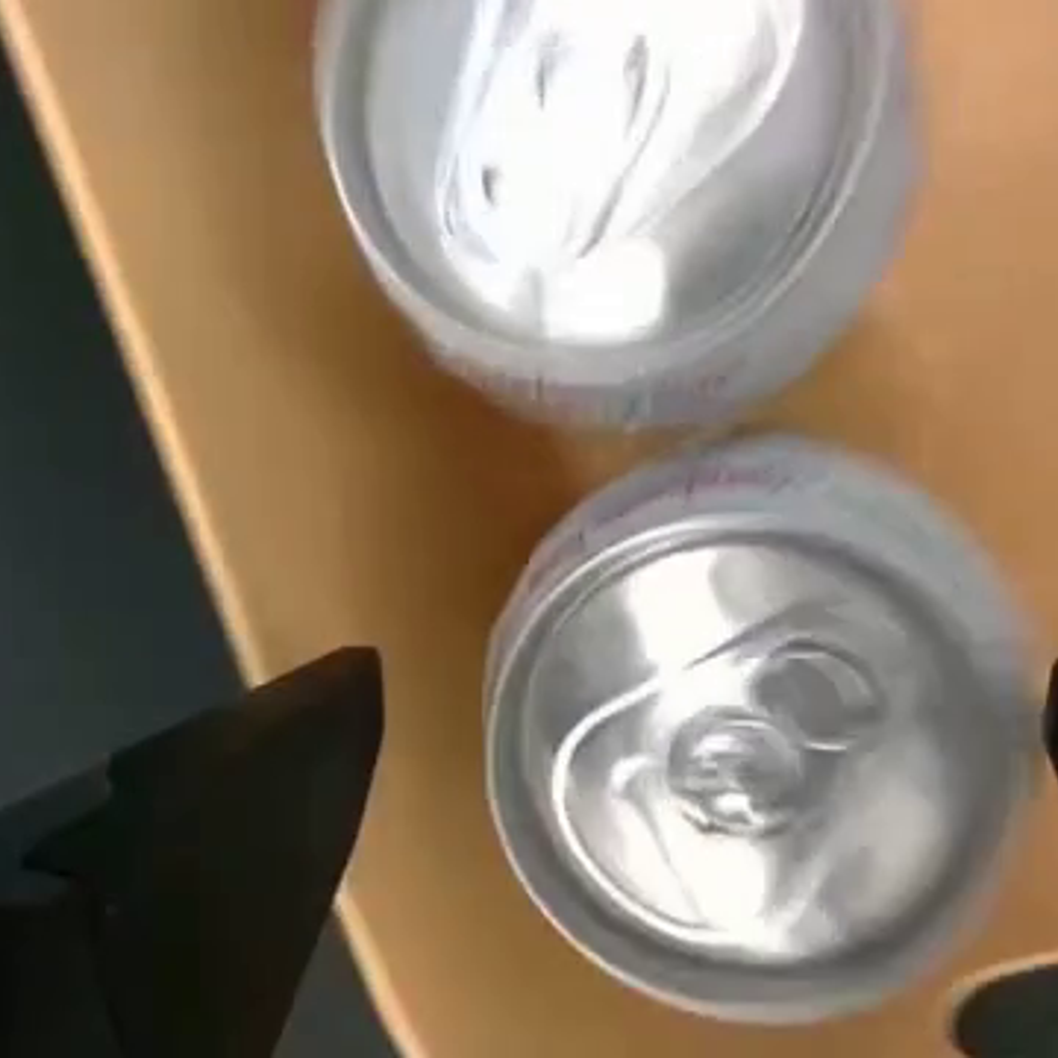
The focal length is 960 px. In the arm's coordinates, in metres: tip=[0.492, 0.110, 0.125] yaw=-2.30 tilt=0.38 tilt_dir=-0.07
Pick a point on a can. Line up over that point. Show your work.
Can: pixel (747, 736)
Spot straight below the gripper: (719, 703)
Offset right in the image ≈ 0.006 m
Offset up in the image ≈ 0.001 m
Image right, in the arm's axes = (cos(yaw), sin(yaw)) = (cos(-2.30), sin(-2.30)) = (-0.666, -0.746)
Image up, in the arm's axes = (-sin(yaw), cos(yaw)) = (0.746, -0.666)
Move = offset right × image right + offset up × image up = 0.006 × (-0.666, -0.746) + 0.001 × (0.746, -0.666) = (-0.003, -0.005) m
Target = tip + move = (0.492, 0.110) + (-0.003, -0.005) = (0.489, 0.105) m
Length of the move = √((-0.003)² + (-0.005)²) = 0.006 m
Already lined up (within 0.02 m)? 0.006 < 0.02, so yes
